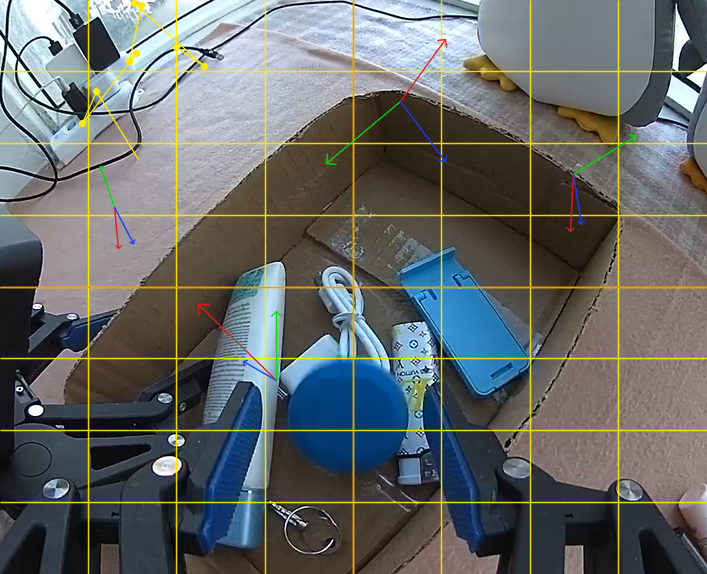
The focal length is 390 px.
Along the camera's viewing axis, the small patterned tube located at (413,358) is 191 mm out.
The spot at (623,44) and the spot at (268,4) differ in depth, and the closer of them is the spot at (623,44).
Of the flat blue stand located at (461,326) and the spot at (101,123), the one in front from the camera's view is the flat blue stand located at (461,326).
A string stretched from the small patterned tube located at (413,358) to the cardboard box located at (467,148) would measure 121 mm.
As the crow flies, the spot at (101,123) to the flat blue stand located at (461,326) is 439 mm.
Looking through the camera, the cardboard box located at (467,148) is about 209 mm away.
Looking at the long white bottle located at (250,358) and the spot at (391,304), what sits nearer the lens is the long white bottle located at (250,358).
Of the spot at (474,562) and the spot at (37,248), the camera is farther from the spot at (474,562).
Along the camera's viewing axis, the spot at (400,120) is 228 mm out.
